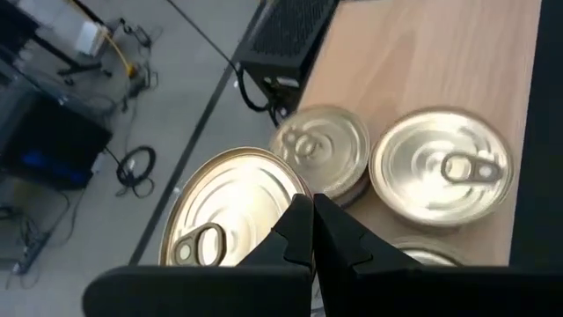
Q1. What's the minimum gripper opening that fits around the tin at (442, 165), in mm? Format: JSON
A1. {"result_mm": 81}

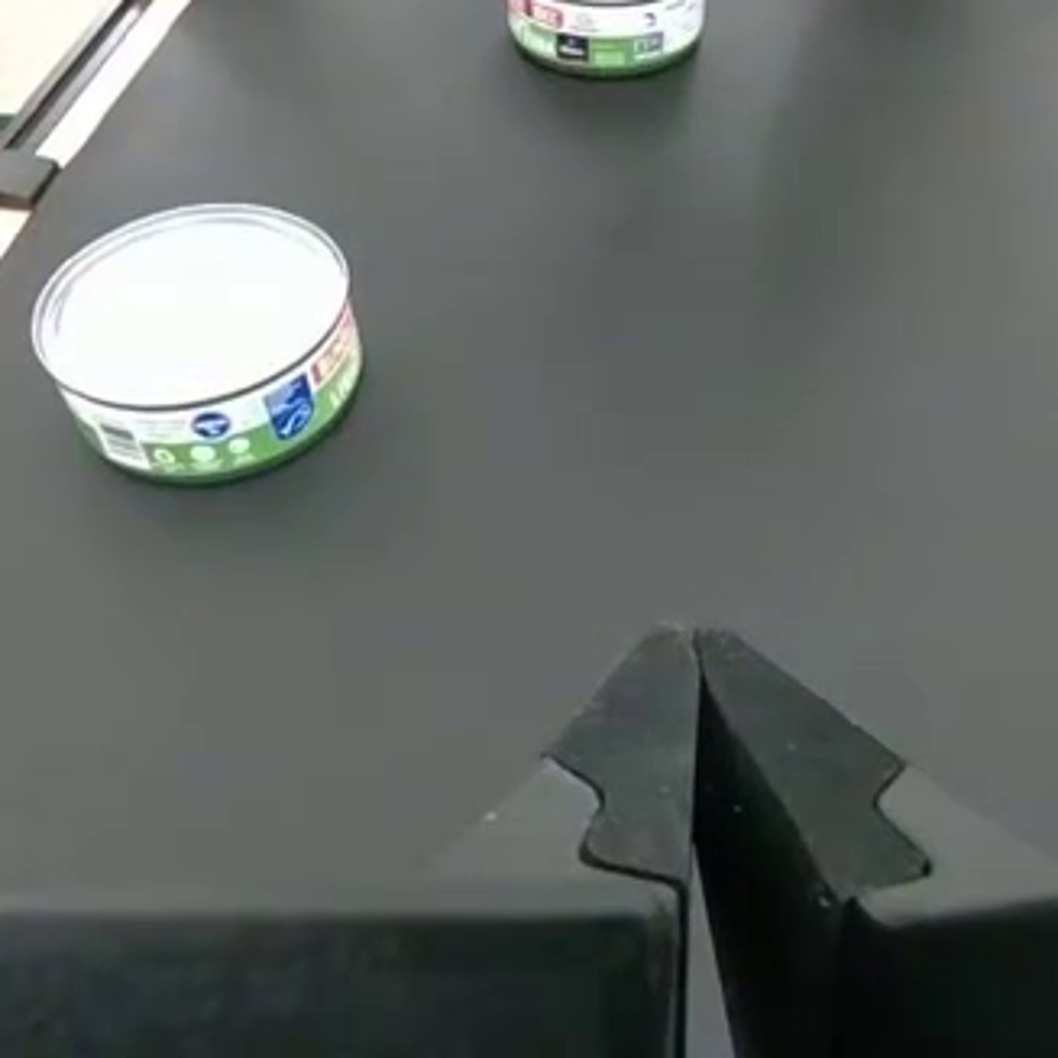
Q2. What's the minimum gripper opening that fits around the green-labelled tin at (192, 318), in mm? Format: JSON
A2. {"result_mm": 77}

